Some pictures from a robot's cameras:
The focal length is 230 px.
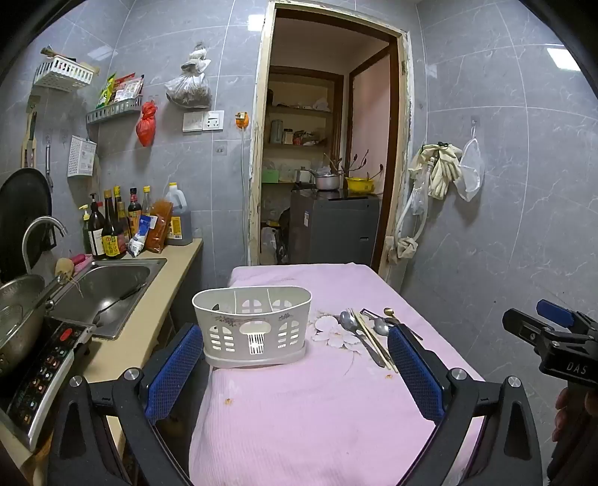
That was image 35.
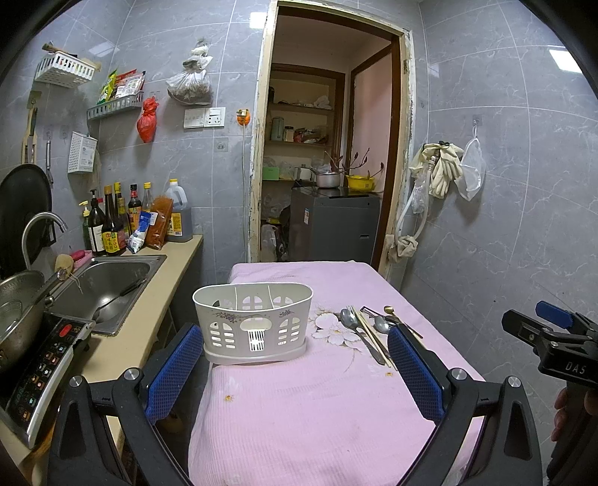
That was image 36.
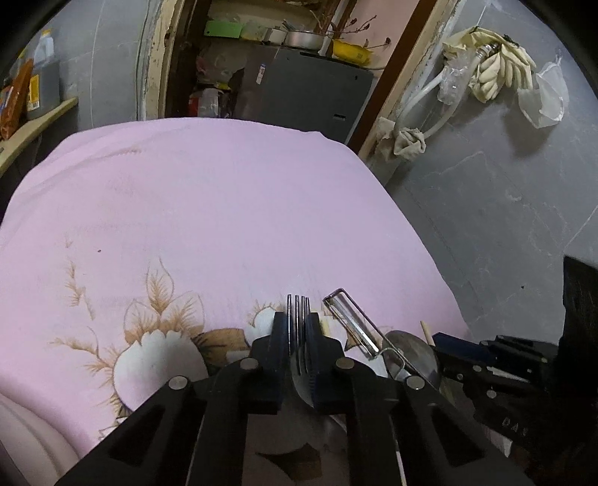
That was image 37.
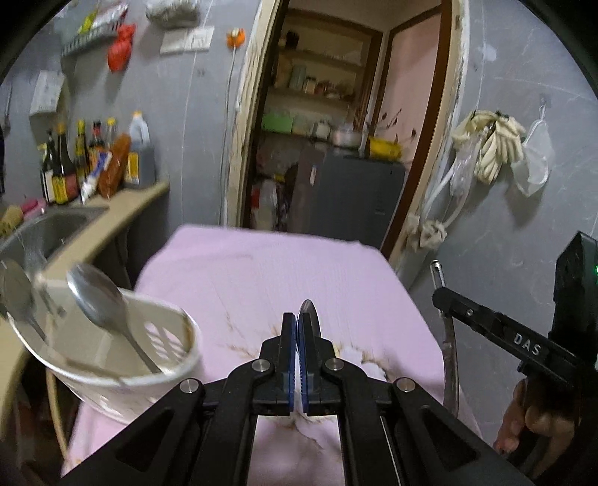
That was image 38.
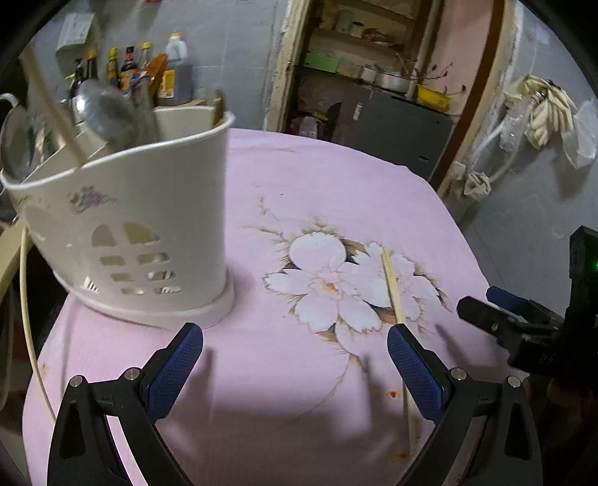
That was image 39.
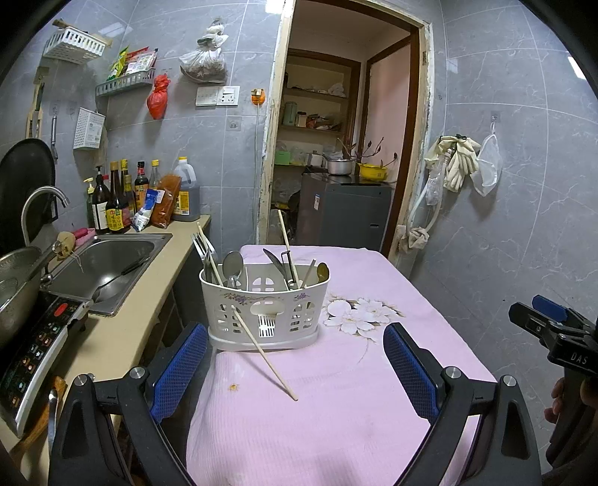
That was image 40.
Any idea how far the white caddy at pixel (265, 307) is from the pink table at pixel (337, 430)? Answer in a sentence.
The distance from the white caddy at pixel (265, 307) to the pink table at pixel (337, 430) is 7.6 in.
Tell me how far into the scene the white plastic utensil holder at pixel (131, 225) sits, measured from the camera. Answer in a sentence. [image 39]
The white plastic utensil holder at pixel (131, 225) is at a depth of 2.9 in.
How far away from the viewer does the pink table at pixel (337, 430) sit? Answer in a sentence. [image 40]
The depth of the pink table at pixel (337, 430) is 9.0 in.
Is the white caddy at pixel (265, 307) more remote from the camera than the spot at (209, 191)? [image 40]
No
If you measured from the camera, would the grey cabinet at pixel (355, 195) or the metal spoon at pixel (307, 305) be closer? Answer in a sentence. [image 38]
Weighing the grey cabinet at pixel (355, 195) against the metal spoon at pixel (307, 305) for camera distance, the nearer is the metal spoon.
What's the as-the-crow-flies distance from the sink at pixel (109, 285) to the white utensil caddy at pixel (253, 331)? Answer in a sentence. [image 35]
The distance separating the sink at pixel (109, 285) and the white utensil caddy at pixel (253, 331) is roughly 27.9 in.
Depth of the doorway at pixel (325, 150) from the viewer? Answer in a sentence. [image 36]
By my estimate, the doorway at pixel (325, 150) is 83.1 in from the camera.
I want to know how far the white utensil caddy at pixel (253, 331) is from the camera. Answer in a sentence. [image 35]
The depth at the white utensil caddy at pixel (253, 331) is 12.9 in.
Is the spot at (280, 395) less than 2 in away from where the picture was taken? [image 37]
No
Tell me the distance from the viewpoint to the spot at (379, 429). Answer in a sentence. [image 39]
The estimated depth of the spot at (379, 429) from the camera is 4.5 in.
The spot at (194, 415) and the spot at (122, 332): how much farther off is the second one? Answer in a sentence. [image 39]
The depth gap between the spot at (194, 415) and the farther spot at (122, 332) is 0.8 in.
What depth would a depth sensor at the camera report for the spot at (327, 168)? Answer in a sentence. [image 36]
The spot at (327, 168) lies at roughly 80.0 in from the camera.
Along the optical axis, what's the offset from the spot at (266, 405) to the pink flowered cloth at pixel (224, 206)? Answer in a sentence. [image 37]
Relative to the spot at (266, 405), the pink flowered cloth at pixel (224, 206) is further back by 4.1 in.
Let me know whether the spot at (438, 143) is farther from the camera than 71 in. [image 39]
No
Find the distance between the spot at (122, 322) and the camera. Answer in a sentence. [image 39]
The distance from the camera to the spot at (122, 322) is 5.2 in.
